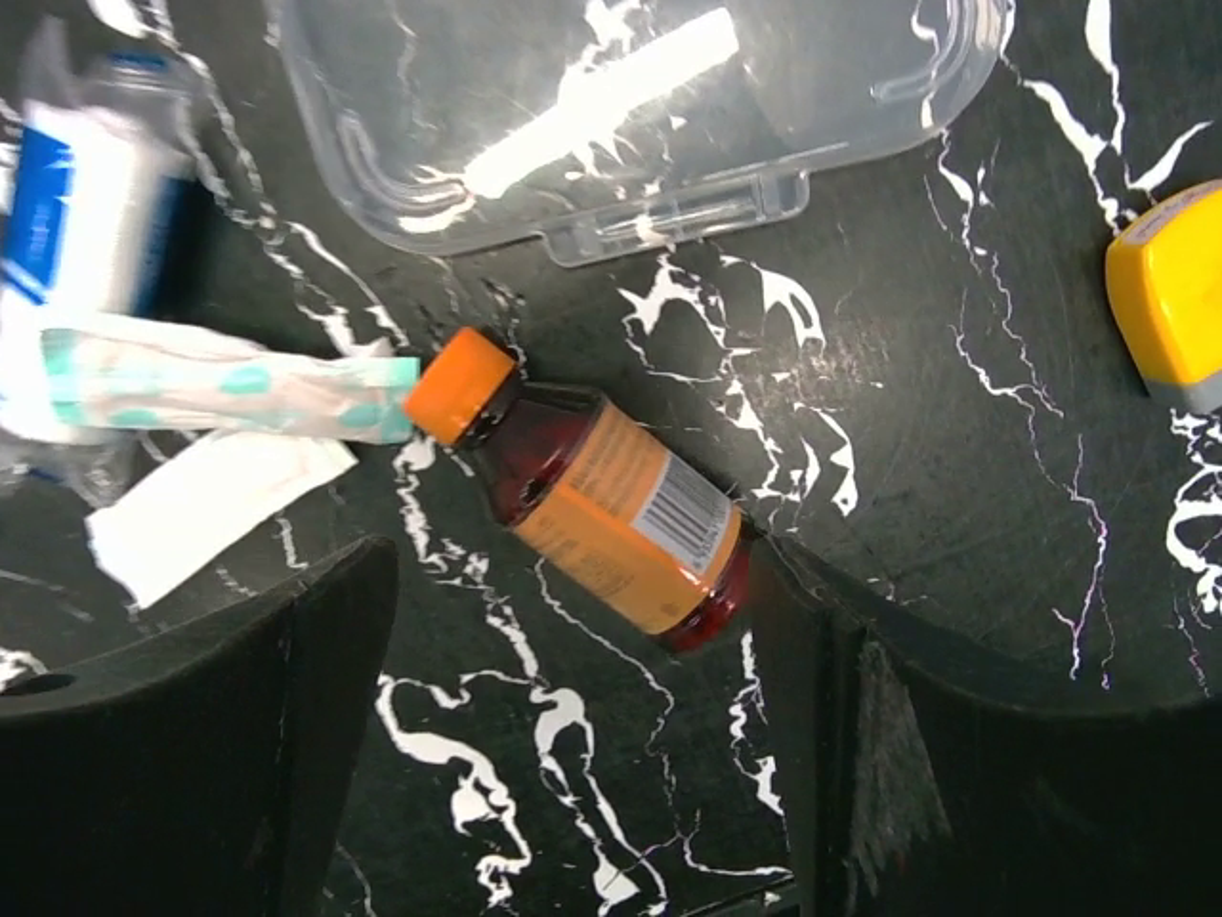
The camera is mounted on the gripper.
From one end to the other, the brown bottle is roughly 0.098 m.
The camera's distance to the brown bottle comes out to 0.181 m.
